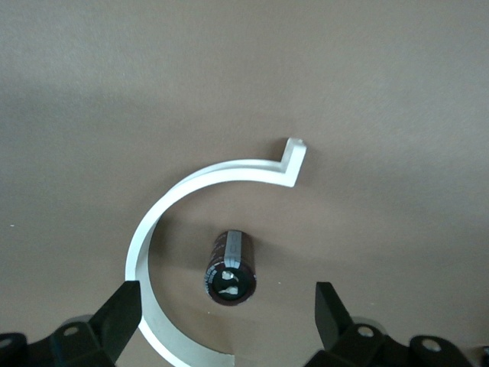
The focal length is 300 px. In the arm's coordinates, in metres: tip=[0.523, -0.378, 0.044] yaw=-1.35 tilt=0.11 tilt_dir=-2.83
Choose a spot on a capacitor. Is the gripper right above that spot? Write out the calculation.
Capacitor: pixel (229, 267)
Where the gripper would land: (228, 296)
Offset right in the picture: about 0.001 m
Offset up in the picture: about 0.018 m
Picture right, in the arm's axes = (cos(yaw), sin(yaw)) = (cos(-1.35), sin(-1.35)) = (0.219, -0.976)
Picture up, in the arm's axes = (-sin(yaw), cos(yaw)) = (0.976, 0.219)
Move = offset right * picture right + offset up * picture up = 0.001 * (0.219, -0.976) + 0.018 * (0.976, 0.219) = (0.018, 0.003) m
New position = tip + move = (0.523, -0.378) + (0.018, 0.003) = (0.541, -0.375) m
Distance to move = sqrt(0.018^2 + 0.003^2) = 0.018 m
Lined up (within 0.02 m)? 0.018 < 0.02, so yes
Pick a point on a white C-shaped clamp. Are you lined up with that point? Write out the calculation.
White C-shaped clamp: pixel (182, 191)
Where the gripper would land: (228, 296)
Offset right in the picture: about -0.026 m
Offset up in the picture: about 0.056 m
Picture right, in the arm's axes = (cos(yaw), sin(yaw)) = (cos(-1.35), sin(-1.35)) = (0.219, -0.976)
Picture up, in the arm's axes = (-sin(yaw), cos(yaw)) = (0.976, 0.219)
Move = offset right * picture right + offset up * picture up = -0.026 * (0.219, -0.976) + 0.056 * (0.976, 0.219) = (0.049, 0.038) m
New position = tip + move = (0.523, -0.378) + (0.049, 0.038) = (0.572, -0.340) m
Distance to move = sqrt(0.049^2 + 0.038^2) = 0.062 m
Lined up (within 0.02 m)? 0.062 >= 0.02, so no
